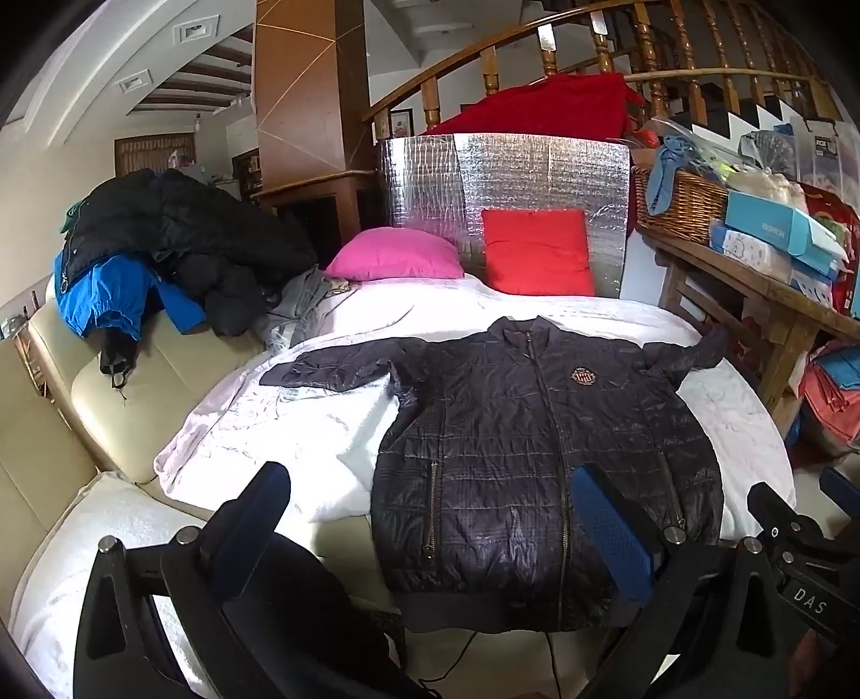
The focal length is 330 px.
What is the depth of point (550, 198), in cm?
109.5
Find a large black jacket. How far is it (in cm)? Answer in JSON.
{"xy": [479, 537], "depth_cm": 33.9}
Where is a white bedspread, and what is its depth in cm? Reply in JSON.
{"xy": [327, 435], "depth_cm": 49.5}
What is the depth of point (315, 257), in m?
0.972
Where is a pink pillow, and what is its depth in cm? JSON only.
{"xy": [377, 253], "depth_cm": 93.1}
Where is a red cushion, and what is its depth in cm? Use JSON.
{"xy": [536, 251], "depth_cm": 110.0}
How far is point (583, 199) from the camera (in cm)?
105.1
